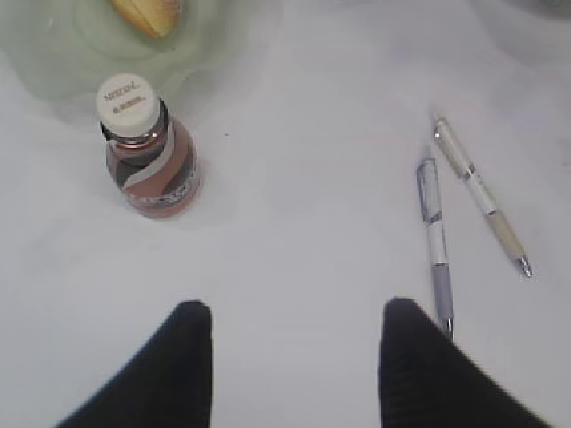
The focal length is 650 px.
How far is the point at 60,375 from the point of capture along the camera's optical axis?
46.6 centimetres

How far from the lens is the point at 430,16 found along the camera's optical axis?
54.9 cm

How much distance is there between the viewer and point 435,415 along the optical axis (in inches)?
3.35

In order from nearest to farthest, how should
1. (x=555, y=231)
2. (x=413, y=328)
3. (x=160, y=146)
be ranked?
1. (x=413, y=328)
2. (x=160, y=146)
3. (x=555, y=231)

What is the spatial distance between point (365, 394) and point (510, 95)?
0.267 m

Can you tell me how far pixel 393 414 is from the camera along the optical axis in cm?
11.0

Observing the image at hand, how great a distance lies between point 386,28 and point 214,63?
154mm

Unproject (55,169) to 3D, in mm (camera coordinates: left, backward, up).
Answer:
(175, -499, 34)

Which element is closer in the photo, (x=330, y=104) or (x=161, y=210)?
(x=161, y=210)

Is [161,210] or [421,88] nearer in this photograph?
[161,210]

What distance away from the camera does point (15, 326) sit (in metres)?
0.472

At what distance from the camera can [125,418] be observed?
8.2 centimetres

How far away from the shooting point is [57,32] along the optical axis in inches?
20.33

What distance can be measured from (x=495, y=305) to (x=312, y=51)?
246 mm

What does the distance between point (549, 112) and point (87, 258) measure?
38.2 centimetres

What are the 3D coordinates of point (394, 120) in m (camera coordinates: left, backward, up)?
(-0.088, -0.525, 0.076)

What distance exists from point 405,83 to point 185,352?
1.534 feet

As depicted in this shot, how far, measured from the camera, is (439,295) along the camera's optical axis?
48.8 centimetres

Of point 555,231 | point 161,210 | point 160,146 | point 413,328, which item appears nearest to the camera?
point 413,328

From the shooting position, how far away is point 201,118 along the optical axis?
516 millimetres

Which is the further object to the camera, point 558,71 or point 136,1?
point 558,71

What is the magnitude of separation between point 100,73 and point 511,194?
337mm

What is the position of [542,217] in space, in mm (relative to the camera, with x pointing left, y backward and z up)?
(-200, -514, -2)
